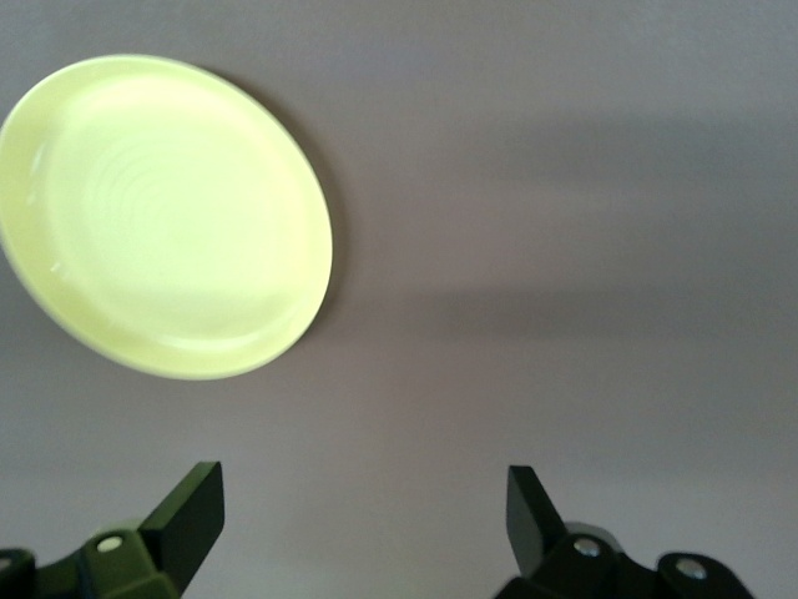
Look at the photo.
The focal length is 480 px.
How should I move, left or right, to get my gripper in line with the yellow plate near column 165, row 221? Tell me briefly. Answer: Left, I think.
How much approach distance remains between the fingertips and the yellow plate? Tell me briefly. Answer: Estimated 125 mm.
